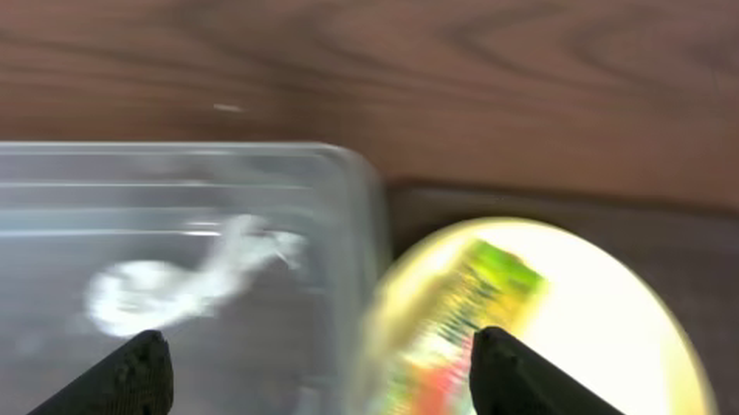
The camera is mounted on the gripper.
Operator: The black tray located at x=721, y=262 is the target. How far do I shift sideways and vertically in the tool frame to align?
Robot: Shift 25.6 centimeters to the right and 11.4 centimeters down.
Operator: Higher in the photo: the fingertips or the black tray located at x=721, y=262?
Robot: The black tray located at x=721, y=262 is higher in the photo.
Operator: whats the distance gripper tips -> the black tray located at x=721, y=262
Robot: 33.8 centimeters in a straight line.
